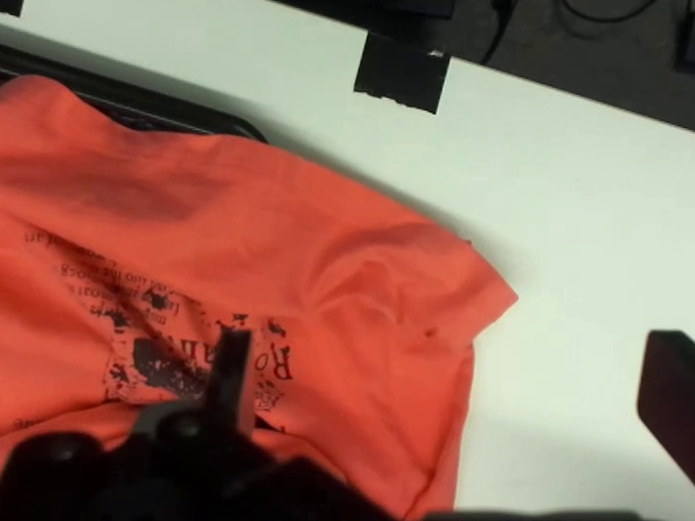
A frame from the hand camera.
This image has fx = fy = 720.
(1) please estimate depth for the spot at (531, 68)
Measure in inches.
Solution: 45.3 in.
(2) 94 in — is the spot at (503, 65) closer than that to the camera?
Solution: yep
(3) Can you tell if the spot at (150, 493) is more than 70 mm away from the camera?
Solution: yep
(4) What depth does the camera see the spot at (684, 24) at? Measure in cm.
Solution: The spot at (684, 24) sits about 115.9 cm away.
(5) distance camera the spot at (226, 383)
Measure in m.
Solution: 0.129 m from the camera.
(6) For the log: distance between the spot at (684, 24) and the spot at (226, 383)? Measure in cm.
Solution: Straight line: 122.9 cm.
